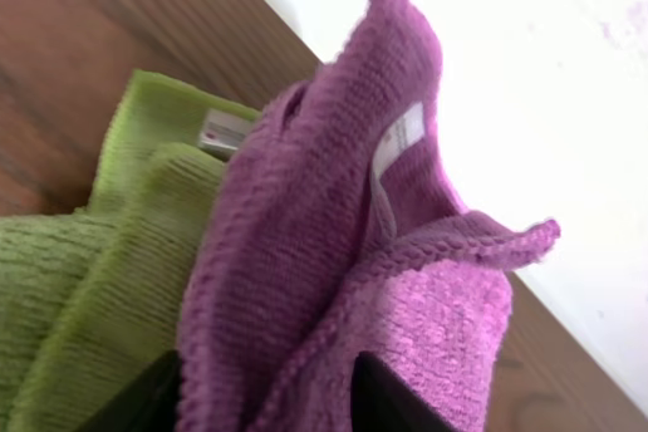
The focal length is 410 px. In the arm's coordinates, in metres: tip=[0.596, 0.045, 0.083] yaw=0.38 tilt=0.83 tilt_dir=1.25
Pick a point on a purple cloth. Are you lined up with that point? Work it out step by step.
Purple cloth: pixel (319, 288)
Going straight down, the gripper lands at: (261, 371)
Gap right in the image ~ 0.017 m
Gap up in the image ~ 0.019 m
Image right, in the arm's axes = (cos(yaw), sin(yaw)) = (cos(0.38), sin(0.38)) = (0.929, 0.371)
Image up, in the arm's axes = (-sin(yaw), cos(yaw)) = (-0.371, 0.929)
Move = gap right * image right + gap up * image up = 0.017 * (0.929, 0.371) + 0.019 * (-0.371, 0.929) = (0.009, 0.024) m
Goal = tip + move = (0.596, 0.045) + (0.009, 0.024) = (0.605, 0.069) m
Length of the move = sqrt(0.009**2 + 0.024**2) = 0.026 m
Lined up (within 0.02 m)? 0.026 >= 0.02, so no
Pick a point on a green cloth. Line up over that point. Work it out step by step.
Green cloth: pixel (57, 314)
Going straight down, the gripper lands at: (261, 371)
Gap right in the image ~ -0.039 m
Gap up in the image ~ 0.011 m
Image right, in the arm's axes = (cos(yaw), sin(yaw)) = (cos(0.38), sin(0.38)) = (0.929, 0.371)
Image up, in the arm's axes = (-sin(yaw), cos(yaw)) = (-0.371, 0.929)
Move = gap right * image right + gap up * image up = -0.039 * (0.929, 0.371) + 0.011 * (-0.371, 0.929) = (-0.040, -0.004) m
Goal = tip + move = (0.596, 0.045) + (-0.040, -0.004) = (0.556, 0.041) m
Length of the move = sqrt((-0.040)**2 + (-0.004)**2) = 0.040 m
Lined up before moving (within 0.02 m)? 0.040 >= 0.02, so no
